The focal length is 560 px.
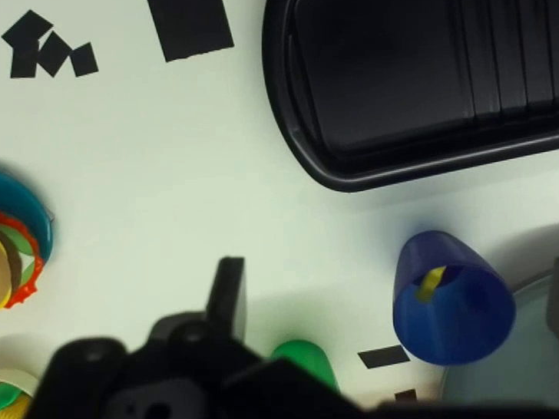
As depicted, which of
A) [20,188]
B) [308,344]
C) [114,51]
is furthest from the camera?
[308,344]

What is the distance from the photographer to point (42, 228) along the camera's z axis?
1.447 feet

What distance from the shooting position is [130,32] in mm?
390

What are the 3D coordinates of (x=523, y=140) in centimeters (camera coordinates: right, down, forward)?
(16.0, -4.6, 36.8)

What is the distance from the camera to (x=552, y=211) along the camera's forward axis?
0.41m

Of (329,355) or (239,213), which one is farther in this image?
(329,355)

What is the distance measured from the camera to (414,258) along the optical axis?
38.4 cm

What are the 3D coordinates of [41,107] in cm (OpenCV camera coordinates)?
(-17.5, -7.5, 41.5)

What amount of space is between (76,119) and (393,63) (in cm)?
23.2

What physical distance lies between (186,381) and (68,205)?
1.205 ft

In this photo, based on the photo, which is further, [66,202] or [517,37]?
[66,202]

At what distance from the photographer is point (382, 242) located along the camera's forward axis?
43.1 centimetres

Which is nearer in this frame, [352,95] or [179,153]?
[352,95]

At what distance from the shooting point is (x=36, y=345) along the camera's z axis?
0.49m

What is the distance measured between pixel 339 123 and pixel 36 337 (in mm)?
318

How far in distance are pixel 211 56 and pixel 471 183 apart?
20.7 cm

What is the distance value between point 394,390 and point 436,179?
191 millimetres

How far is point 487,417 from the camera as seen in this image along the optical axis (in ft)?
0.29

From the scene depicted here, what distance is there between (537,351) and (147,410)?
0.43m

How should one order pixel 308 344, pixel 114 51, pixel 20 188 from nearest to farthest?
pixel 114 51, pixel 20 188, pixel 308 344

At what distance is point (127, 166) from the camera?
0.43m

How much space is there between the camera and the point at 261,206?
42.8cm

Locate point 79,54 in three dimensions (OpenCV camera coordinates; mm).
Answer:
(-141, -110, 398)
